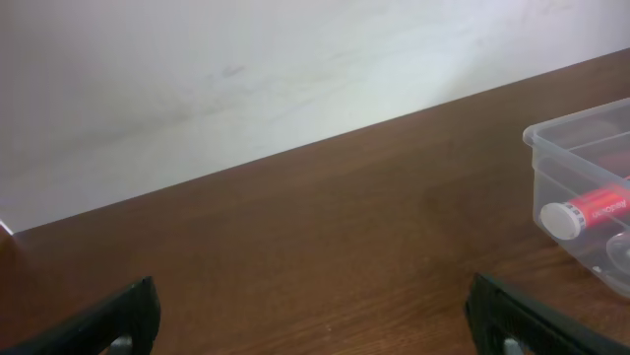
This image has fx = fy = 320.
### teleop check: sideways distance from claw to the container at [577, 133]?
Probably 0.234 m right.

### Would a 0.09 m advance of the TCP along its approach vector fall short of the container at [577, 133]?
yes

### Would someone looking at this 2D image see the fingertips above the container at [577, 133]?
No.

